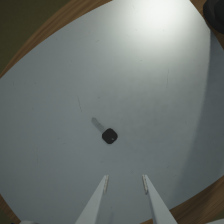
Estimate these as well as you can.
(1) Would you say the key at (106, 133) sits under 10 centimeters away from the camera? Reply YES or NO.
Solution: NO
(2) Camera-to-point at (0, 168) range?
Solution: Close to 27.1 centimeters.
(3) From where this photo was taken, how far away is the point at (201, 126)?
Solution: I'd say 22.7 centimeters.
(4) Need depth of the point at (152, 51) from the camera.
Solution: I'd estimate 22.9 centimeters.
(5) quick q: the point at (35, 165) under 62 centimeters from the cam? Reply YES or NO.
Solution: YES
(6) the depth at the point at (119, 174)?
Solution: Roughly 24.4 centimeters.
